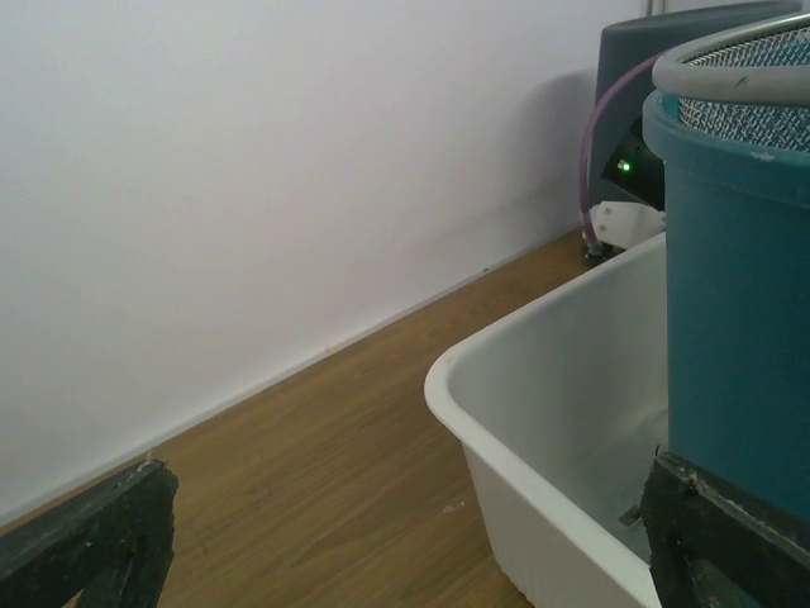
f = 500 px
The teal bin near <738, 193> would vanish from the frame earliest under a pan in which direction, left or right?
Answer:
Left.
From the viewpoint of someone looking out from the camera, is the teal bin near <738, 193> on their left or right?
Answer:
Right.
